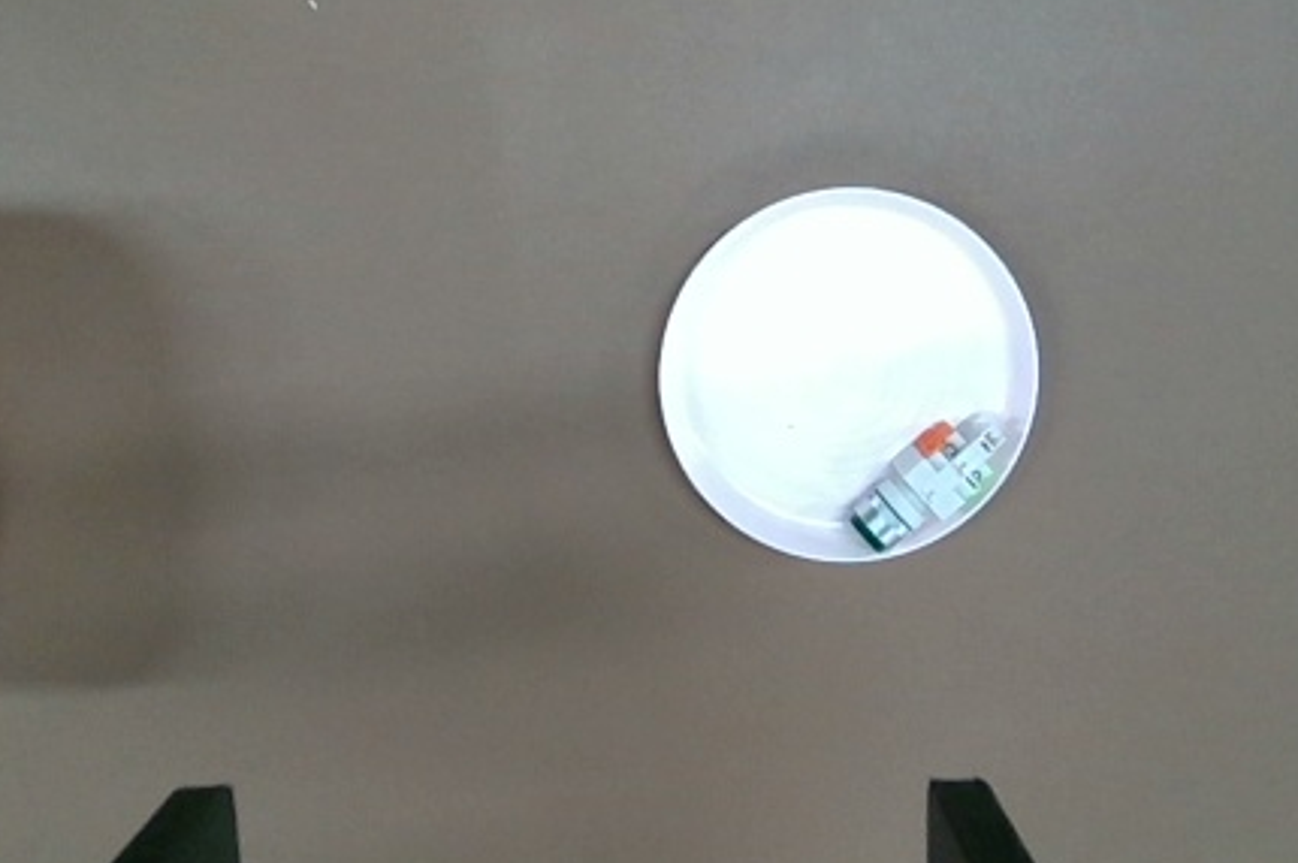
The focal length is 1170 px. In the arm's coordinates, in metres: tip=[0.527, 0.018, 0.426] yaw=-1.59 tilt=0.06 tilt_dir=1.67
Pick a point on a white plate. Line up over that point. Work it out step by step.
White plate: at (846, 321)
Going straight down, the gripper lands at: (684, 394)
Offset right in the picture ≈ 0.080 m
Offset up in the picture ≈ 0.035 m
Picture right, in the arm's axes = (cos(yaw), sin(yaw)) = (cos(-1.59), sin(-1.59)) = (-0.019, -1.000)
Picture up, in the arm's axes = (-sin(yaw), cos(yaw)) = (1.000, -0.019)
Move = offset right × picture right + offset up × picture up = 0.080 × (-0.019, -1.000) + 0.035 × (1.000, -0.019) = (0.033, -0.081) m
Target = tip + move = (0.527, 0.018) + (0.033, -0.081) = (0.560, -0.063) m
Distance to move = √(0.033² + (-0.081)²) = 0.087 m
Already lined up (within 0.02 m)? 0.087 ≥ 0.02, so no
